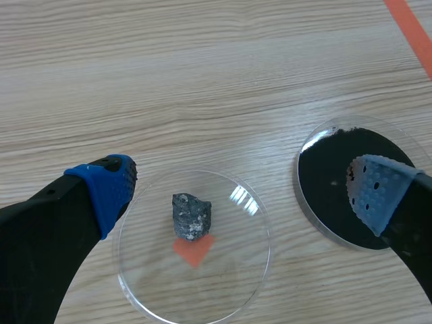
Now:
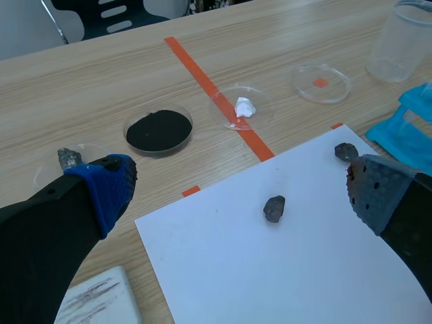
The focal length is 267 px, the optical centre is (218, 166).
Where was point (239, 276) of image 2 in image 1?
out of view
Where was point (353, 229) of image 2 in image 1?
out of view
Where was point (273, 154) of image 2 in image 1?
out of view
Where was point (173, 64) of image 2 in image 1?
[380, 23]
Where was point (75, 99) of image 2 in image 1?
[201, 60]
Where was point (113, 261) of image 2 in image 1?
out of view
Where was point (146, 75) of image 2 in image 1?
[330, 38]
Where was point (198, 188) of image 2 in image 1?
out of view
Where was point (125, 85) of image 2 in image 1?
[291, 50]
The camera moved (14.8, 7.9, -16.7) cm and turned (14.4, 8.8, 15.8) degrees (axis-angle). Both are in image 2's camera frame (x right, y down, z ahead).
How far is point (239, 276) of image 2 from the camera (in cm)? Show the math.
In image 1: out of view, so can't triangulate
Depth ≈ 24.5 cm
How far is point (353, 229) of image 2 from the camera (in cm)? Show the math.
In image 1: out of view, so can't triangulate
Depth ≈ 27.4 cm
